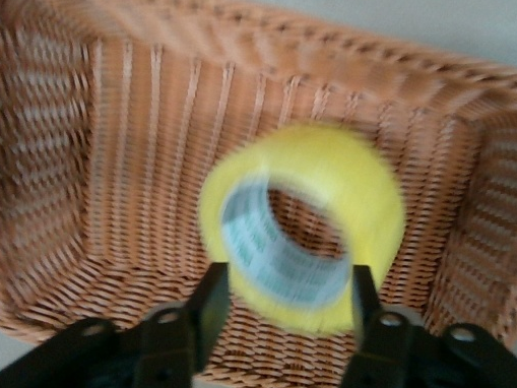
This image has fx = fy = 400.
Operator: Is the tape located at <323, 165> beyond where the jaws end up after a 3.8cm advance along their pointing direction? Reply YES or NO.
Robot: YES
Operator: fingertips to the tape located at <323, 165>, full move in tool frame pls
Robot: It's 15mm to the right, 50mm up and 49mm forward in the gripper's frame.
